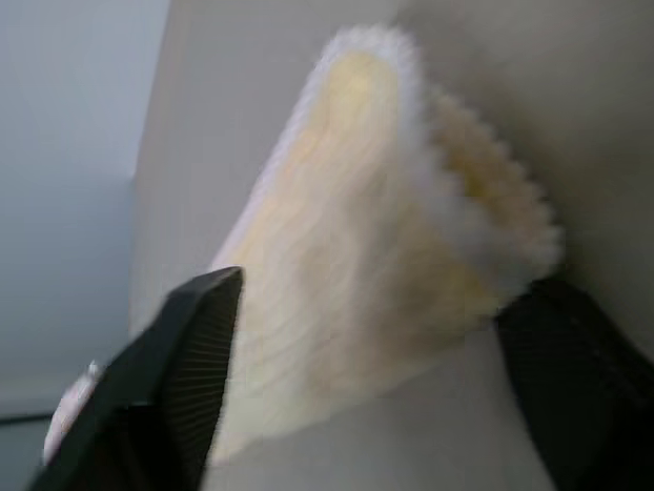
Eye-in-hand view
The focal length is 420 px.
Query: Order point (556, 478) and point (396, 445) by distance to the camera: which is closest?
A. point (396, 445)
B. point (556, 478)
Result: B
Query: Range to point (596, 250)?
A. 7.5 centimetres
B. 14.1 centimetres
C. 2.1 centimetres
D. 4.0 centimetres
Result: A
Query: Estimate the camera's range to point (651, 31).
A. 6.9 centimetres
B. 4.0 centimetres
C. 2.3 centimetres
Result: A
Query: I need the actual distance from point (396, 445) to point (556, 478), not the on-screen one.
A. 9.4 centimetres
B. 2.1 centimetres
C. 4.5 centimetres
D. 19.8 centimetres
Result: C
Query: Not the pixel distance, the real one: how far is point (651, 31) from point (529, 222)?
A. 2.0 centimetres
B. 3.7 centimetres
C. 1.1 centimetres
Result: B
Query: How far is point (422, 320) from where the picture was taken?
A. 8.9 centimetres
B. 2.2 centimetres
C. 18.0 centimetres
D. 4.4 centimetres
Result: A
